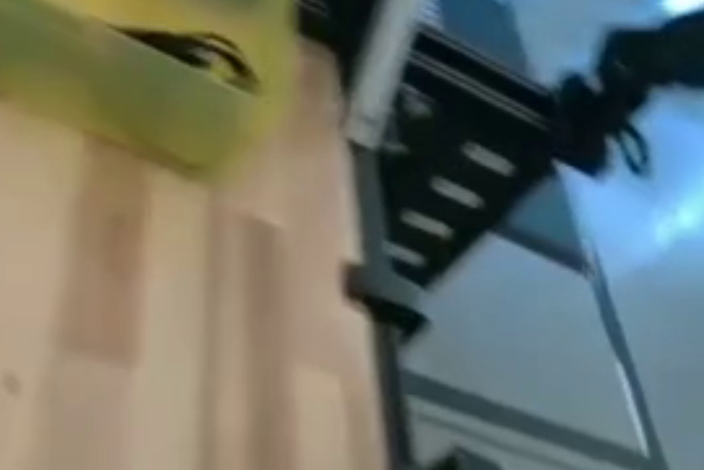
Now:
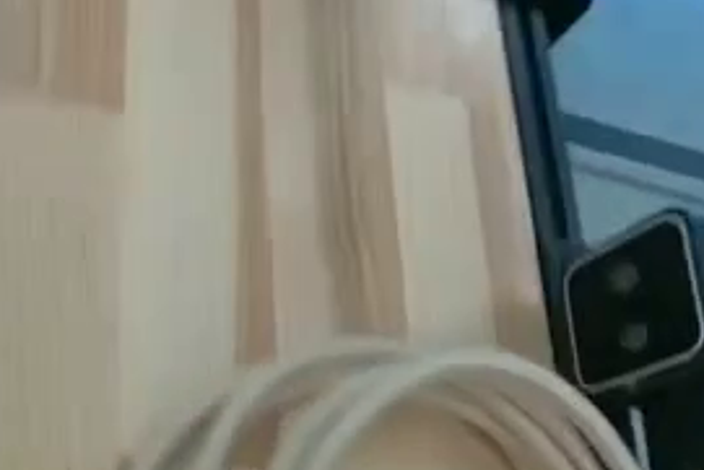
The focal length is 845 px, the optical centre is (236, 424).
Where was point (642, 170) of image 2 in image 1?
[530, 442]
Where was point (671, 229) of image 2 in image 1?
[454, 458]
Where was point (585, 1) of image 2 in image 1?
[423, 321]
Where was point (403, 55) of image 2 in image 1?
[306, 348]
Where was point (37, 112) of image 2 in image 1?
[85, 365]
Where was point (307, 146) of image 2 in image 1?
[243, 397]
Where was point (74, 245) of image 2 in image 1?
[102, 442]
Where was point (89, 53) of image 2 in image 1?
[117, 334]
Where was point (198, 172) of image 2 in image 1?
[177, 407]
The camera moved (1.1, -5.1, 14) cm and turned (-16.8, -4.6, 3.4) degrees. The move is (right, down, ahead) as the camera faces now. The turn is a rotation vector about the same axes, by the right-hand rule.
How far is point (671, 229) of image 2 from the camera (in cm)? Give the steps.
Same point in image 1: (454, 458)
Lens distortion: small
With the camera's turn undone = (454, 458) rotated by (16.8, 4.6, -3.4) degrees = (532, 187)
Parallax in x = 532 - 671 = -139 px
Pixels from centre = 532 - 236 = 296 px
Depth = (focal length * move right - pixels from centre * move ahead) / parallax = (845 * 1.1 - 296 * 14) / (-139) = (929.5 - 4144) / (-139) = -3214.5 / (-139) = 23.1 cm
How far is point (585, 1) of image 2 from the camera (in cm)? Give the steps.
Same point in image 1: (423, 321)
Lens distortion: small
With the camera's turn undone = (423, 321) rotated by (16.8, 4.6, -3.4) degrees = (501, 32)
Parallax in x = 501 - 585 = -84 px
Pixels from centre = 501 - 236 = 265 px
Depth = (focal length * move right - pixels from centre * move ahead) / parallax = (845 * 1.1 - 265 * 14) / (-84) = (929.5 - 3710) / (-84) = -2780.5 / (-84) = 33.1 cm
